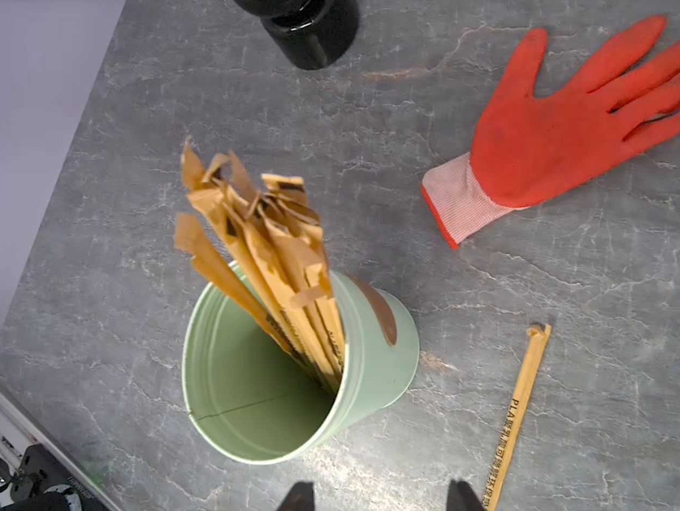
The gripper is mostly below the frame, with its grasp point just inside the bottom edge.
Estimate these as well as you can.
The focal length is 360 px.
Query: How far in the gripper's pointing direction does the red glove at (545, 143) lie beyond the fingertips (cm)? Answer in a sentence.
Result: In the gripper's forward direction, the gap from the tips to the red glove at (545, 143) measures 25.5 cm.
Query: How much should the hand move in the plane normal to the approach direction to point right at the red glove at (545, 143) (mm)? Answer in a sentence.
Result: To line the gripper up with the red glove at (545, 143) in its own frame, it should move 134 mm right and 61 mm up.
